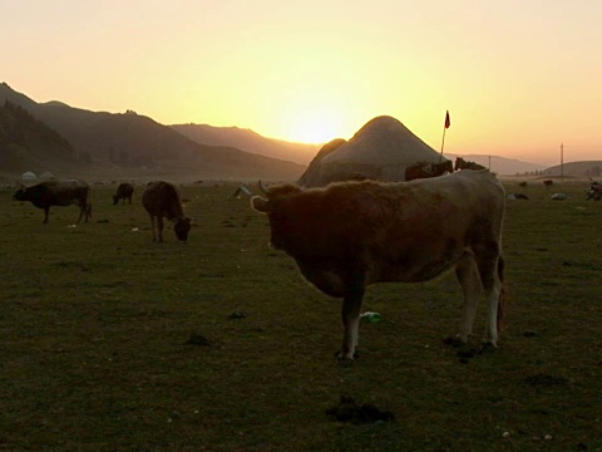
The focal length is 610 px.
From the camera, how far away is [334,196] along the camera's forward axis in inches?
343

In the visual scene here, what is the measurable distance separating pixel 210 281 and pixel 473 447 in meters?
9.13

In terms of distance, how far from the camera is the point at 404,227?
858cm

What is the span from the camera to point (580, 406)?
690cm

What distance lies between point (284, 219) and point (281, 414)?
296 centimetres

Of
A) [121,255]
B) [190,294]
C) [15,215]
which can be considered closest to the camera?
[190,294]

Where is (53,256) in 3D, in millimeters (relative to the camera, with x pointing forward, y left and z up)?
(18137, 7483, -929)

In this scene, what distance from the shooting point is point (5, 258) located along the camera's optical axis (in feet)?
58.4

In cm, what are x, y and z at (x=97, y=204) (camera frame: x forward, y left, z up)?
(4635, 1570, 169)

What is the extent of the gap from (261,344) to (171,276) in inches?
246

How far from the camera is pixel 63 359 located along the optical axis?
8.28 meters

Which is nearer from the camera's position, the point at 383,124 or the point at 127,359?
the point at 127,359

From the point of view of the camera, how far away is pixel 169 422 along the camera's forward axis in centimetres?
629

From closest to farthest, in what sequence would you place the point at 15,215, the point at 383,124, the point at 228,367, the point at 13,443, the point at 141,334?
the point at 13,443 → the point at 228,367 → the point at 141,334 → the point at 15,215 → the point at 383,124

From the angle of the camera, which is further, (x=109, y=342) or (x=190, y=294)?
(x=190, y=294)

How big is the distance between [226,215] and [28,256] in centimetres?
1734

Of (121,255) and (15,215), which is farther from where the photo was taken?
(15,215)

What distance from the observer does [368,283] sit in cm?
855

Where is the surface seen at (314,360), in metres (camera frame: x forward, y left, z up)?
(8.33, -0.18, -1.84)

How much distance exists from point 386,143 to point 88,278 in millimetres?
54772

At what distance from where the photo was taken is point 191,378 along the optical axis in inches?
298

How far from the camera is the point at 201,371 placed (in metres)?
7.85

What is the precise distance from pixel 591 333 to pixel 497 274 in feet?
6.12
